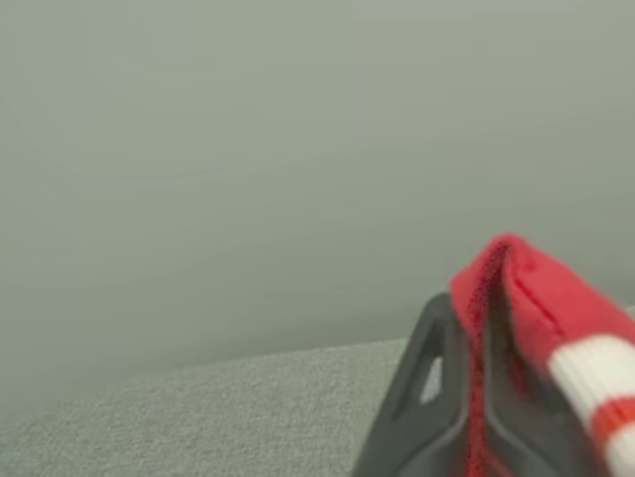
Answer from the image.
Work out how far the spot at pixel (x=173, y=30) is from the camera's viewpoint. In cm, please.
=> Roughly 46.9 centimeters from the viewpoint.
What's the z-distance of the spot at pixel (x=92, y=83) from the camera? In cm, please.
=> Somewhere near 50.0 centimeters.
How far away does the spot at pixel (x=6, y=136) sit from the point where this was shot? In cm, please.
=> I'd estimate 53.3 centimeters.
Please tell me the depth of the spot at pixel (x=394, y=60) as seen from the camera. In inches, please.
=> Maybe 18.0 inches.
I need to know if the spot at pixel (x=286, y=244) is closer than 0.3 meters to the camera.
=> No.
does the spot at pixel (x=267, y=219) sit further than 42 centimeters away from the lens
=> Yes.
